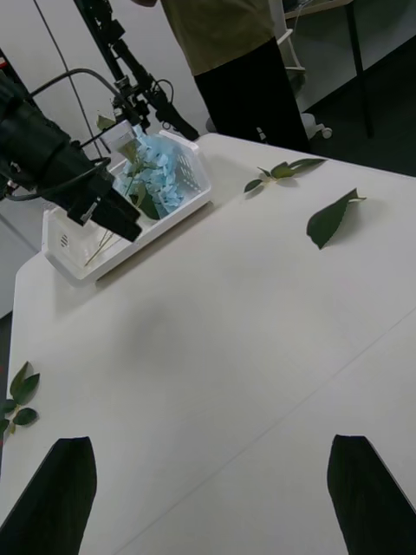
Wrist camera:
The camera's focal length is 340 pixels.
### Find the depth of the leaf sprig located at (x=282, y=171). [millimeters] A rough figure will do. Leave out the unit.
658

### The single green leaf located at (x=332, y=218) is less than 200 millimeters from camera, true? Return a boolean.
False

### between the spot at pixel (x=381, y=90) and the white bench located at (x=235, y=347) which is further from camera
spot at pixel (x=381, y=90)

